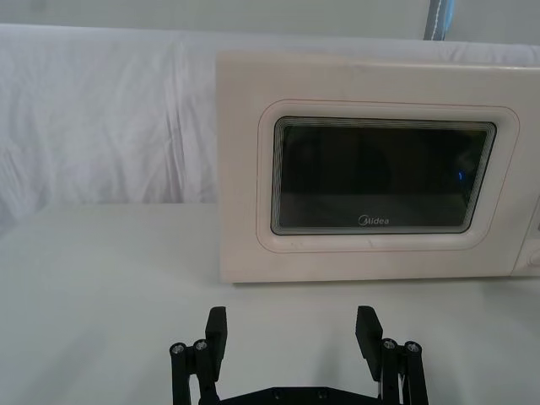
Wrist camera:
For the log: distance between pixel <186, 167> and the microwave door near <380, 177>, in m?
0.435 meters.

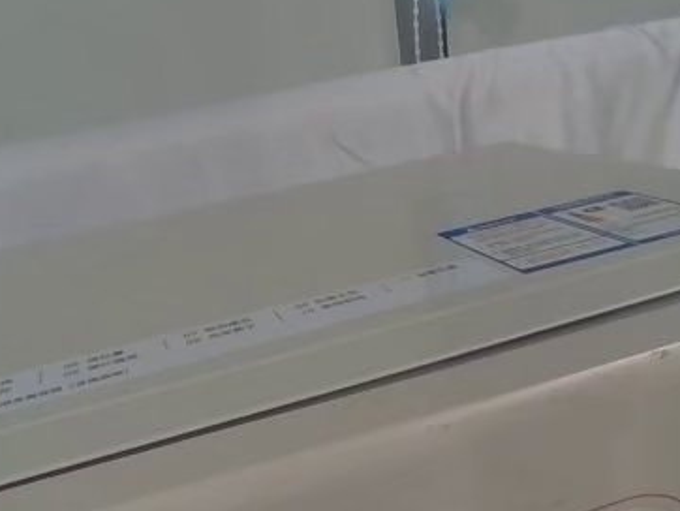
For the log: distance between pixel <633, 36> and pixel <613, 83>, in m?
0.045 meters.

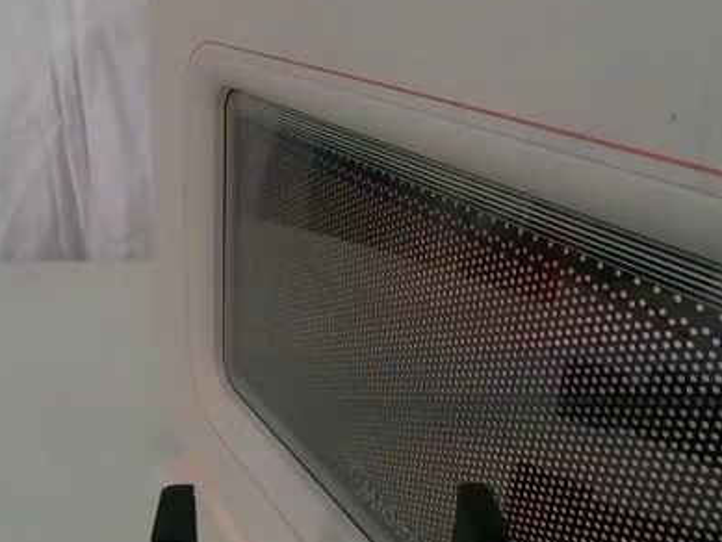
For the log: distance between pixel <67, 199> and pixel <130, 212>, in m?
0.058 meters.

